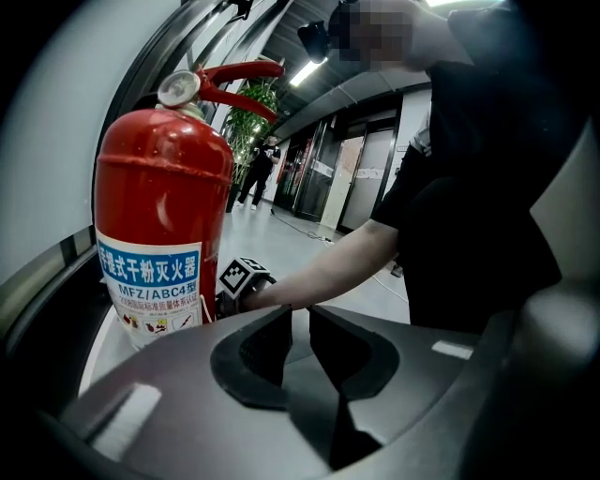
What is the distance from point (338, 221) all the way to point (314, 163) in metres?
1.593

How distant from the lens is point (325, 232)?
254.3 centimetres

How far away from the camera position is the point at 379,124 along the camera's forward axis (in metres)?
2.358

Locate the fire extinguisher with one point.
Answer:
[165,206]

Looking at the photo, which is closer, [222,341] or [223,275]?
[222,341]

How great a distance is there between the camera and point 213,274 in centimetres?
13.2

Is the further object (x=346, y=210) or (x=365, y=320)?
(x=346, y=210)

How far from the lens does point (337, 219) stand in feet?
11.038

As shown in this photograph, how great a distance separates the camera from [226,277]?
0.255 meters

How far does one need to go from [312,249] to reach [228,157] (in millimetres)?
1210

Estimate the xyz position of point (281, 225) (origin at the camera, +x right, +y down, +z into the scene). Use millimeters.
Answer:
(-259, -179, 1959)

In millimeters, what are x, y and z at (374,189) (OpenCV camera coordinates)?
(1469, -958, 2529)

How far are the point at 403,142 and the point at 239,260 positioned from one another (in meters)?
3.049

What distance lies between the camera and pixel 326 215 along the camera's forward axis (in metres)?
3.680

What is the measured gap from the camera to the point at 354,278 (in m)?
0.245

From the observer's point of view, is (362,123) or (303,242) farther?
(362,123)

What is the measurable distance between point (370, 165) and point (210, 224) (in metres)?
3.345

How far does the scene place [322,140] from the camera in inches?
124.99
